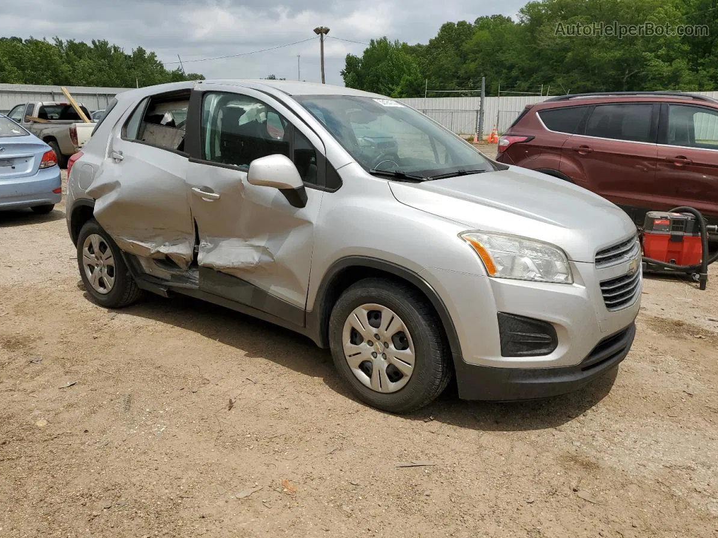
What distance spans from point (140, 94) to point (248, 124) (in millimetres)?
1384

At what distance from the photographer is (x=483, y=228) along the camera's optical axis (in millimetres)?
3215

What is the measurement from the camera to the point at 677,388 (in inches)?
156

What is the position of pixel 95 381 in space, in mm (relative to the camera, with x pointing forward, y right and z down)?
(4079, -1652, 704)

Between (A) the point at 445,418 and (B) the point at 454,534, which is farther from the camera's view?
(A) the point at 445,418

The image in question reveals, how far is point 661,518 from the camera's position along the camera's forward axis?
107 inches

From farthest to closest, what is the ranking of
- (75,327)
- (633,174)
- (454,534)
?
(633,174), (75,327), (454,534)

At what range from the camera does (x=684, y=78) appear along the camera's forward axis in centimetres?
4726

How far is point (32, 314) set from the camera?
17.8 feet

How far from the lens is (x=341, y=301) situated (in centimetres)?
359

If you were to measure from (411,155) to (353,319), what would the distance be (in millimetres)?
1152

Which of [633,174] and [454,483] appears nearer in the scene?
[454,483]

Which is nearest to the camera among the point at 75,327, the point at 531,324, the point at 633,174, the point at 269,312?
the point at 531,324

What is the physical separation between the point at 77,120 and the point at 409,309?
15696mm

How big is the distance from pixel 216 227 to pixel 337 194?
102cm

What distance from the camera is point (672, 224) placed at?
20.3ft

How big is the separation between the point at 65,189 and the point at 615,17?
57120 mm

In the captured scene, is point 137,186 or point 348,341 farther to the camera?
point 137,186

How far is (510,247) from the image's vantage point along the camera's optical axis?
10.4 feet

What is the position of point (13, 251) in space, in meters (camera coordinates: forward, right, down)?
(7.73, -4.10, -0.21)

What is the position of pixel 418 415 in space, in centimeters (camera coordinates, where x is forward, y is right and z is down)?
(357, 33, 81)

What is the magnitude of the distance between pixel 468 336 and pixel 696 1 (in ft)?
198

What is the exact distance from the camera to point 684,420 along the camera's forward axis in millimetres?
3579
